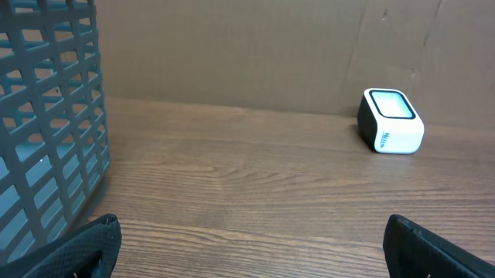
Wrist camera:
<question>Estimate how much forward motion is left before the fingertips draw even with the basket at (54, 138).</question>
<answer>Still 114 mm.</answer>
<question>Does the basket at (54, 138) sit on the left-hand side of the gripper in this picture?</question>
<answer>Yes</answer>
